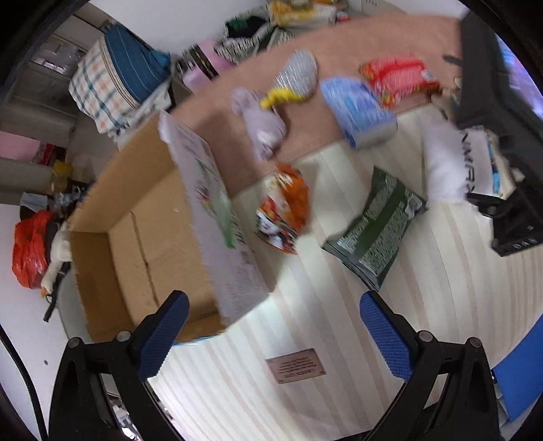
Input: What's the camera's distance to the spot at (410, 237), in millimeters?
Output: 231 millimeters from the camera.
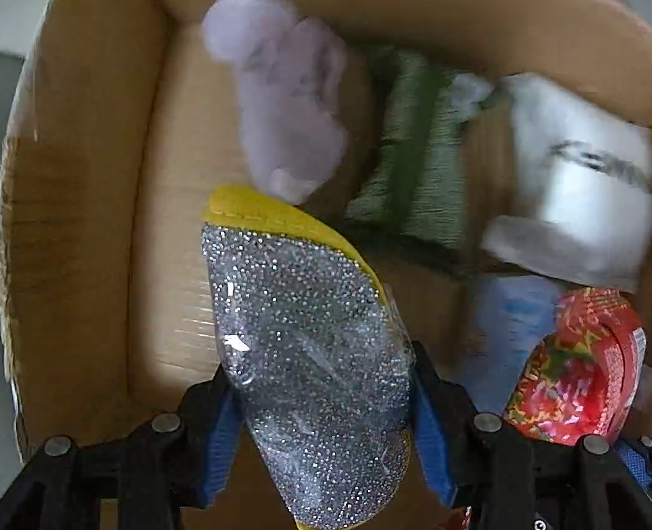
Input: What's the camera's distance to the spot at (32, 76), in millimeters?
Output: 81 millimeters from the camera.
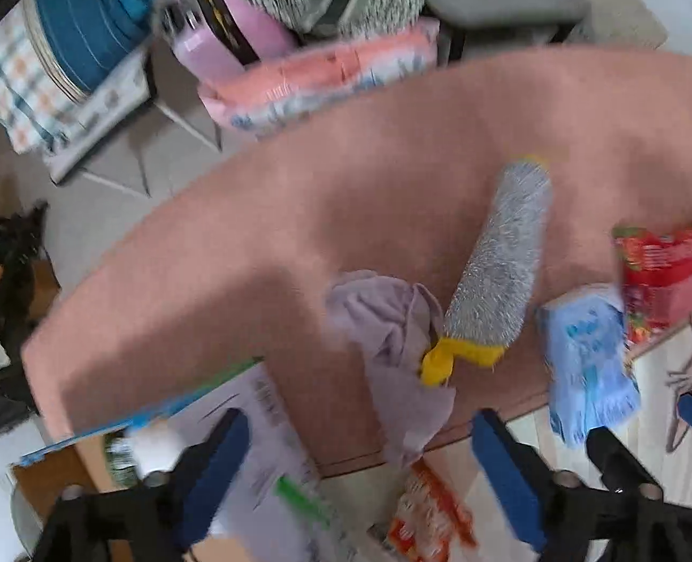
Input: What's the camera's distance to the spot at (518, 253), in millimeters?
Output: 151 millimeters from the camera.
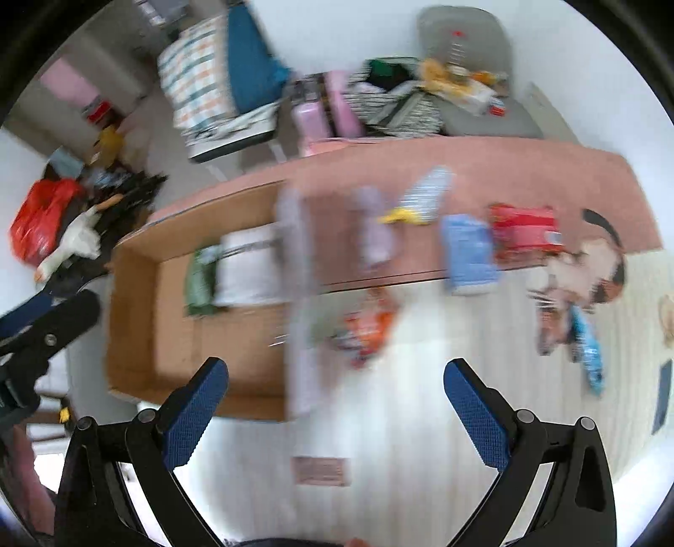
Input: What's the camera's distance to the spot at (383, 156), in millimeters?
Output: 372 millimeters from the camera.
